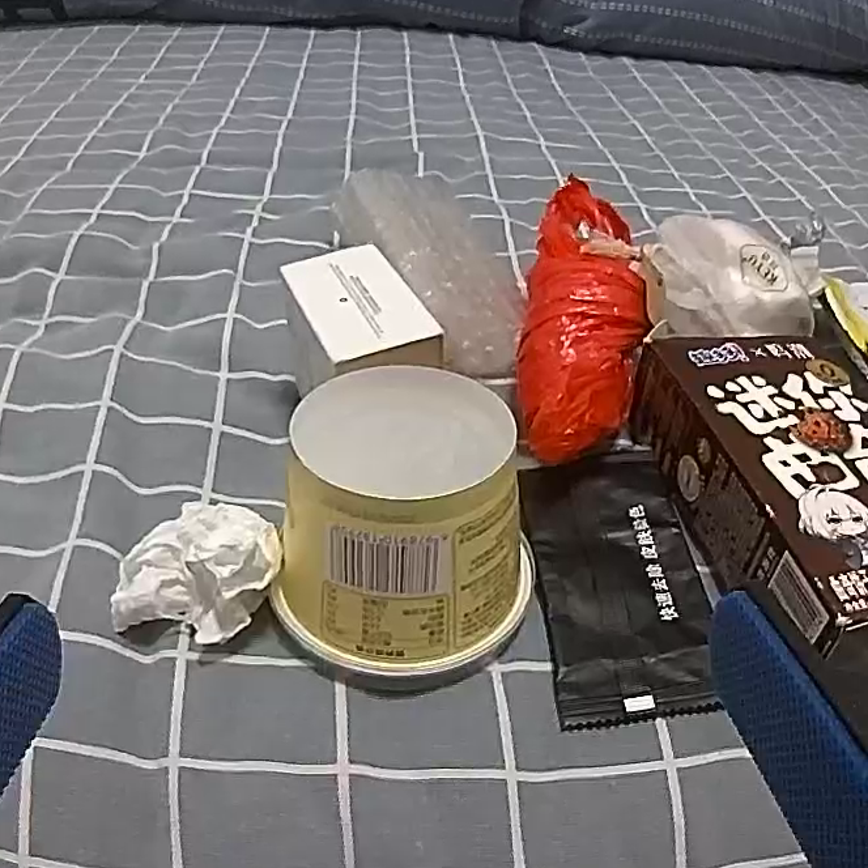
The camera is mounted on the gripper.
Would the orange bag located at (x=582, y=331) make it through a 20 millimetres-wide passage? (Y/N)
N

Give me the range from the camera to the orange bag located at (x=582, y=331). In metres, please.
0.309 metres

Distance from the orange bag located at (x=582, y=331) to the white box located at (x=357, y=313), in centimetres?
9.2 centimetres

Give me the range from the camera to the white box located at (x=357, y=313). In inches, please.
11.1 inches

